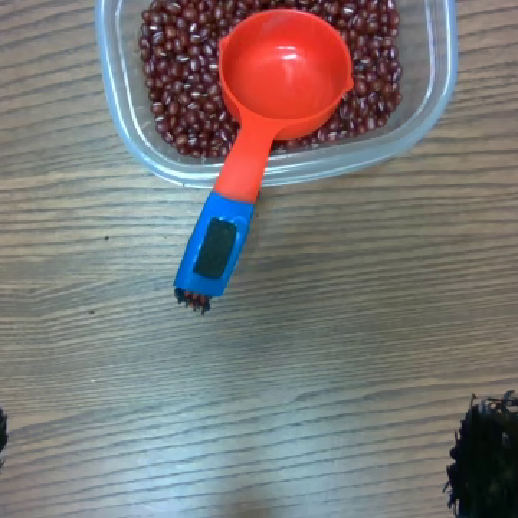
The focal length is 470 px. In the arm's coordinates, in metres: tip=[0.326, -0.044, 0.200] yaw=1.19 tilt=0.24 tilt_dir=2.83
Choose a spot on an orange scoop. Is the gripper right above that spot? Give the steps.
Orange scoop: pixel (285, 56)
Where the gripper would land: (243, 251)
Gap right in the picture ~ 0.022 m
Gap up in the picture ~ 0.110 m
Picture right, in the arm's axes = (cos(yaw), sin(yaw)) = (cos(1.19), sin(1.19)) = (0.372, 0.928)
Picture up, in the arm's axes = (-sin(yaw), cos(yaw)) = (-0.928, 0.372)
Move = gap right * picture right + gap up * picture up = 0.022 * (0.372, 0.928) + 0.110 * (-0.928, 0.372) = (-0.094, 0.061) m
Goal = tip + move = (0.326, -0.044) + (-0.094, 0.061) = (0.232, 0.017) m
Length of the move = sqrt((-0.094)**2 + 0.061**2) = 0.112 m
Lined up (within 0.02 m)? 0.112 >= 0.02, so no
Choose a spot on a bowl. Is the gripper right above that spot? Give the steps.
Bowl: pixel (426, 41)
Where the gripper would land: (243, 251)
Gap right in the picture ~ 0.085 m
Gap up in the picture ~ 0.111 m
Picture right, in the arm's axes = (cos(yaw), sin(yaw)) = (cos(1.19), sin(1.19)) = (0.372, 0.928)
Picture up, in the arm's axes = (-sin(yaw), cos(yaw)) = (-0.928, 0.372)
Move = gap right * picture right + gap up * picture up = 0.085 * (0.372, 0.928) + 0.111 * (-0.928, 0.372) = (-0.071, 0.120) m
Goal = tip + move = (0.326, -0.044) + (-0.071, 0.120) = (0.255, 0.076) m
Length of the move = sqrt((-0.071)**2 + 0.120**2) = 0.139 m
Lined up (within 0.02 m)? 0.139 >= 0.02, so no
